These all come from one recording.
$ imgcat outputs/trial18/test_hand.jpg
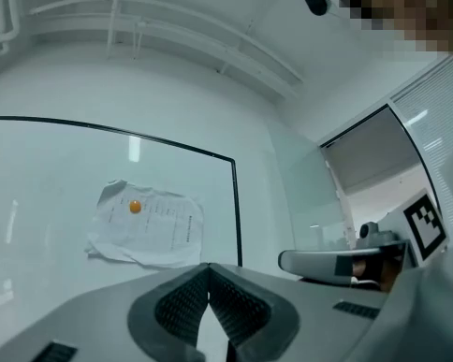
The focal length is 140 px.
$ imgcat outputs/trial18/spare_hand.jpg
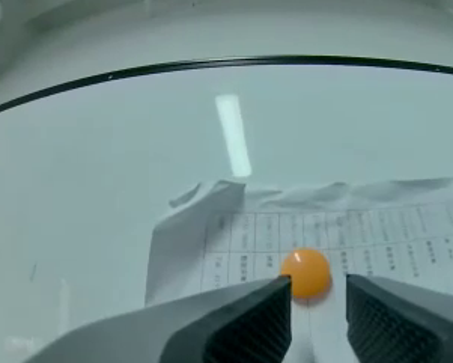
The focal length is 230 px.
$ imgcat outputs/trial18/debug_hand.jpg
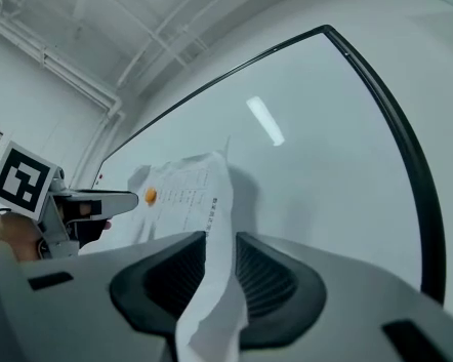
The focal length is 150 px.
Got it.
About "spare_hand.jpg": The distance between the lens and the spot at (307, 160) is 17.1cm.
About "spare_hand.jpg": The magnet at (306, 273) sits 12.4cm from the camera.
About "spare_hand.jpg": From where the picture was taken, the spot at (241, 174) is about 17.7cm away.
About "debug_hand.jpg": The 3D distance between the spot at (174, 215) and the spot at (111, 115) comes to 233.5cm.
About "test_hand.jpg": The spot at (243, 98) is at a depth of 164.7cm.
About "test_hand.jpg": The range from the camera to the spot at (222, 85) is 153.6cm.
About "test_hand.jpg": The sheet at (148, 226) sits 31.9cm from the camera.
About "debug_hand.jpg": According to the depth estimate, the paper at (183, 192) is 21.1cm from the camera.
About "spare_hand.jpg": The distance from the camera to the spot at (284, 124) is 19.6cm.
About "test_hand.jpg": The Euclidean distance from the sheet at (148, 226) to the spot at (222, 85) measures 175.8cm.
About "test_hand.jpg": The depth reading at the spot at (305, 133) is 163.7cm.
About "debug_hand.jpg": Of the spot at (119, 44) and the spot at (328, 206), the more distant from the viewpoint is the spot at (119, 44).
